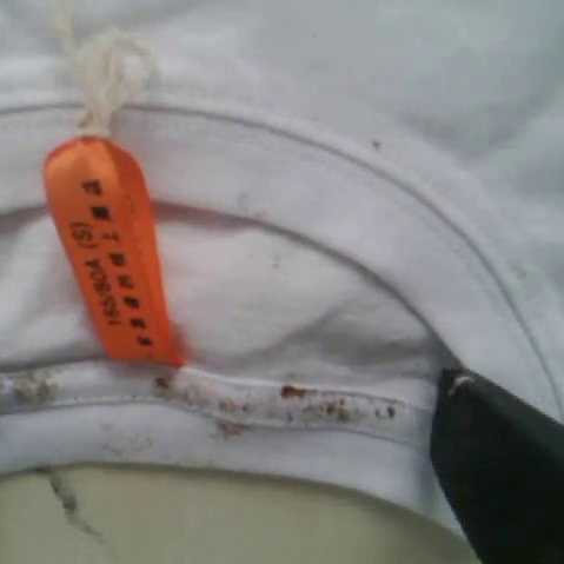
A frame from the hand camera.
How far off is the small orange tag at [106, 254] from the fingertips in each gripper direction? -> Travel 19 mm left, 37 mm up and 6 mm back.
